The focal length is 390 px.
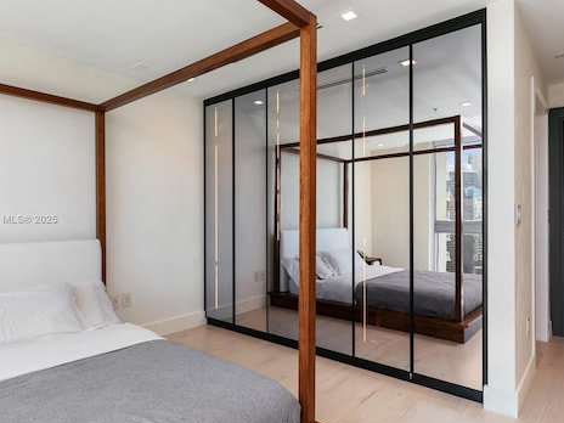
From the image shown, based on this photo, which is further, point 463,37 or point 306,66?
point 463,37

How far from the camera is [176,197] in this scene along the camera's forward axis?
3.89 m

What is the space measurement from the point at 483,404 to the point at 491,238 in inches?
39.2

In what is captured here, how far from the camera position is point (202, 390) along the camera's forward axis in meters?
1.54

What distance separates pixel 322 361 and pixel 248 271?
1125mm

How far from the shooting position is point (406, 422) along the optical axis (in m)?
2.12

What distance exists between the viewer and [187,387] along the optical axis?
5.16 feet

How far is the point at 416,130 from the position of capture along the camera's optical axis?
8.65 feet

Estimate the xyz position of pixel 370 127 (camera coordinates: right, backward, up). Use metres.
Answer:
(0.66, -2.87, 0.62)

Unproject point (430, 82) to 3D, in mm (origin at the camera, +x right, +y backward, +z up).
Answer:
(990, -2565, 857)

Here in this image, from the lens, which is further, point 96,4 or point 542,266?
point 542,266

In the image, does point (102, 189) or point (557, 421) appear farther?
point (102, 189)

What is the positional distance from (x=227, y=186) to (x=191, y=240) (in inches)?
26.8

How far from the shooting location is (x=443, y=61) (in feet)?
8.25

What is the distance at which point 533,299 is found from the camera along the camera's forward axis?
110 inches

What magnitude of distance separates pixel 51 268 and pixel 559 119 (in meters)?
4.50

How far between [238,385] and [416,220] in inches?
66.4

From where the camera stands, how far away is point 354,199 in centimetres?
298

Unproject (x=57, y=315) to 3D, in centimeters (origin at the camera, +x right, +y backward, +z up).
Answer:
(-132, -229, -61)

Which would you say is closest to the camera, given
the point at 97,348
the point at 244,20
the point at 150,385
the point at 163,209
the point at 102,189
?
the point at 150,385

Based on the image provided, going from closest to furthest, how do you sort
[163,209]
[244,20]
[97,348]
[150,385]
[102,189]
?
1. [150,385]
2. [97,348]
3. [244,20]
4. [102,189]
5. [163,209]

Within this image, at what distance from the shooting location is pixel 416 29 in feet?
8.41

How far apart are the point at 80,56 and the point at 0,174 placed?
3.54 ft
